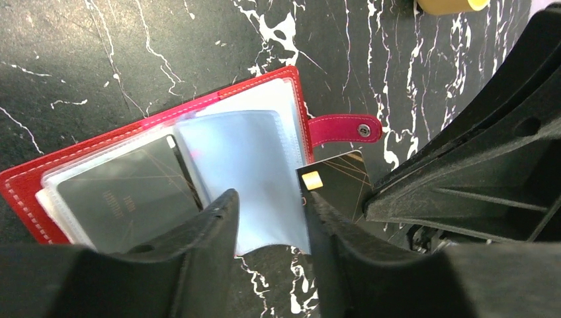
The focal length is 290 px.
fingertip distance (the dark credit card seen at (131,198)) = 68 millimetres.
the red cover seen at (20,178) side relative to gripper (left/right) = Left.
